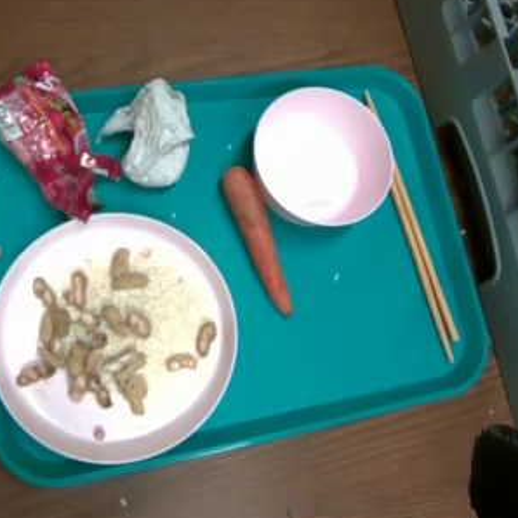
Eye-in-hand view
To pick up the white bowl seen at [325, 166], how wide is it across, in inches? Approximately 4.6 in.
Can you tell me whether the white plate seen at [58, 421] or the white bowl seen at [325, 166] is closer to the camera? The white plate.
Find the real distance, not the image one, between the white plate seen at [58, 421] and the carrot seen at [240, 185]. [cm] Approximately 23.1 cm.
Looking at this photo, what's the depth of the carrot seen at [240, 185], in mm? Approximately 460 mm.
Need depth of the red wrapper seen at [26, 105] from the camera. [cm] Approximately 43.8 cm.
